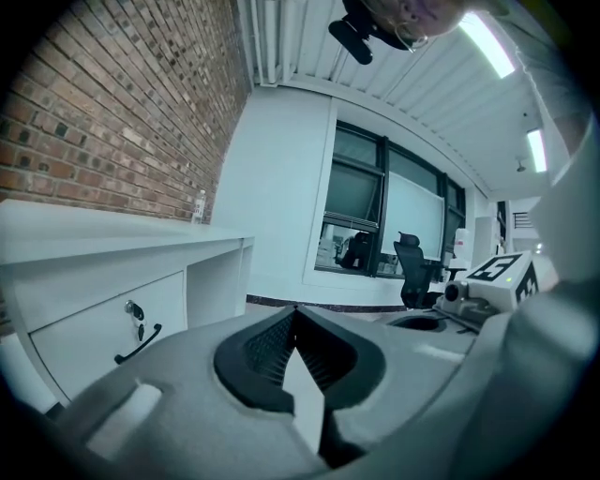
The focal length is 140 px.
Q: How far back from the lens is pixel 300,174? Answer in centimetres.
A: 140.3 cm
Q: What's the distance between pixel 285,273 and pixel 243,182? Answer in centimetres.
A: 102.9 cm
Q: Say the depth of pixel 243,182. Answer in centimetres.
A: 134.6 cm
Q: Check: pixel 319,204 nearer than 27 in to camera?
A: Nope
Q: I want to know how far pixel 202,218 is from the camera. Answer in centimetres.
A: 117.7 cm
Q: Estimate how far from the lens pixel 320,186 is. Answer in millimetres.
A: 1429 mm
